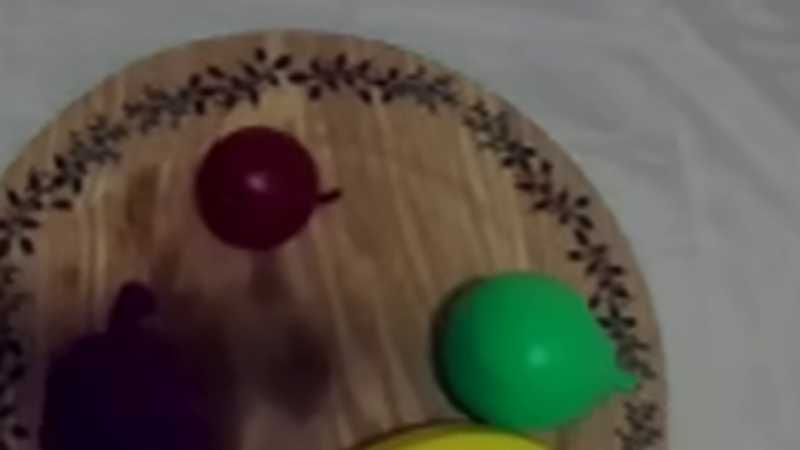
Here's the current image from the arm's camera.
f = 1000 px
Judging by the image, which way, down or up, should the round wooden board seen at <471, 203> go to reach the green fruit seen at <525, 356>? down
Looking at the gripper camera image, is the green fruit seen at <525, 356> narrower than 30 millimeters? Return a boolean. False
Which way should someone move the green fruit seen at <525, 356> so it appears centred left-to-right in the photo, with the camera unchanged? left
